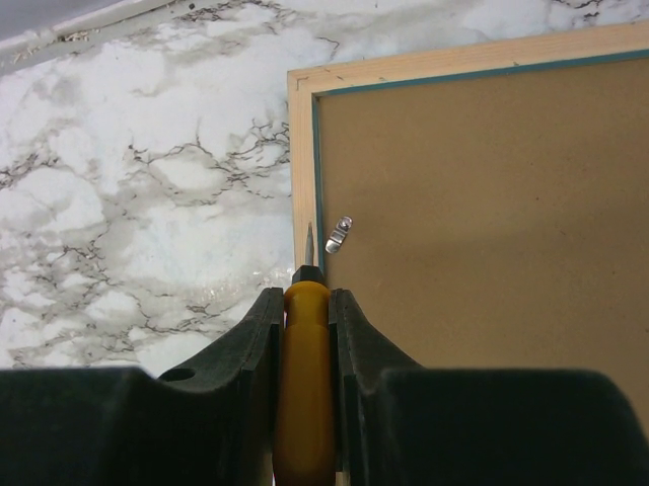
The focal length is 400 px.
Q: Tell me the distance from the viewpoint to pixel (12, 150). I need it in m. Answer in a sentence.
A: The distance from the camera to pixel (12, 150) is 0.303 metres.
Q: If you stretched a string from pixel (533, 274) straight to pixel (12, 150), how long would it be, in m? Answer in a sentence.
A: The straight-line distance between pixel (533, 274) and pixel (12, 150) is 0.376 metres.
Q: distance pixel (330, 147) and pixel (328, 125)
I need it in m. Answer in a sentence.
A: The straight-line distance between pixel (330, 147) and pixel (328, 125) is 0.013 metres.
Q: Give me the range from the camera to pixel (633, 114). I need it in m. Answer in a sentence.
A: Pixel (633, 114) is at a depth of 0.204 metres.
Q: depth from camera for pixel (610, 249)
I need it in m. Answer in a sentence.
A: Along the camera's viewing axis, pixel (610, 249) is 0.208 metres out.
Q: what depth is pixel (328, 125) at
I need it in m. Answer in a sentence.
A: The distance between the lens and pixel (328, 125) is 0.238 metres.
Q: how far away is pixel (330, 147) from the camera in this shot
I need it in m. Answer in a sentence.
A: Seen from the camera, pixel (330, 147) lies at a depth of 0.238 metres.
